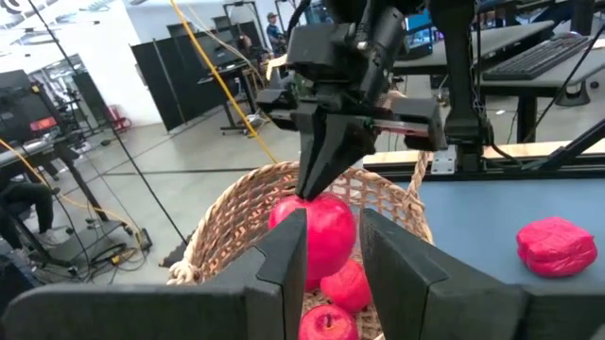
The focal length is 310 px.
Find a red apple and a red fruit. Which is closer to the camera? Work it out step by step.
Red apple: at (326, 322), depth: about 35.9 cm
Red fruit: at (331, 218), depth: about 25.4 cm
Comparison: 25.4 < 35.9
Closer to the camera: red fruit
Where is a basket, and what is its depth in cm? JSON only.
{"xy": [232, 227], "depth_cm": 41.8}
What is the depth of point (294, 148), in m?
3.520
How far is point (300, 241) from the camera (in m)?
0.082
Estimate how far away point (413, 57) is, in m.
1.488
